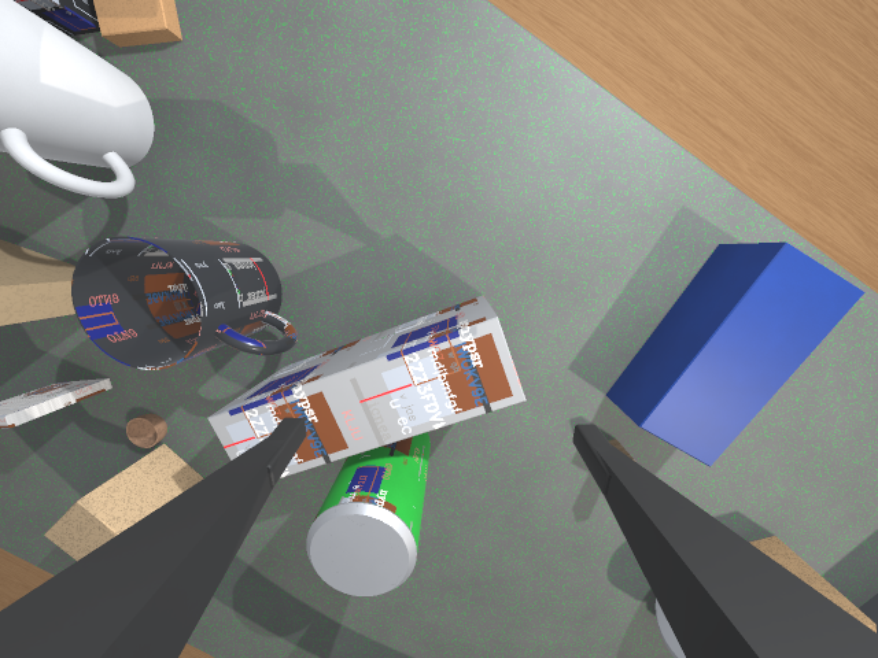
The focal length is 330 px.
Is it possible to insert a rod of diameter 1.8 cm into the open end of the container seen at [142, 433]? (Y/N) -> Y.
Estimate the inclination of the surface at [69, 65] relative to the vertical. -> Approximately 5°.
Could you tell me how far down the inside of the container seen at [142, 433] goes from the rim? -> Approximately 0.9 cm.
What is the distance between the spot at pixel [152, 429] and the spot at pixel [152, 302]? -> Approximately 14.7 cm.
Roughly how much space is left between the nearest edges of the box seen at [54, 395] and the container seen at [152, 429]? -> Approximately 3.5 cm.
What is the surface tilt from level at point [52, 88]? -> Approximately 86°.
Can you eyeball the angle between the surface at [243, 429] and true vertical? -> Approximately 90°.
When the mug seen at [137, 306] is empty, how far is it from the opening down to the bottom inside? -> Approximately 8.6 cm.
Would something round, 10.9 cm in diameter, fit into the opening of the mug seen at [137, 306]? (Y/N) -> N.
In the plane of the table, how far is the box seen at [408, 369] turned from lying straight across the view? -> Approximately 20°.
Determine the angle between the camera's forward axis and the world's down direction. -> Approximately 13°.
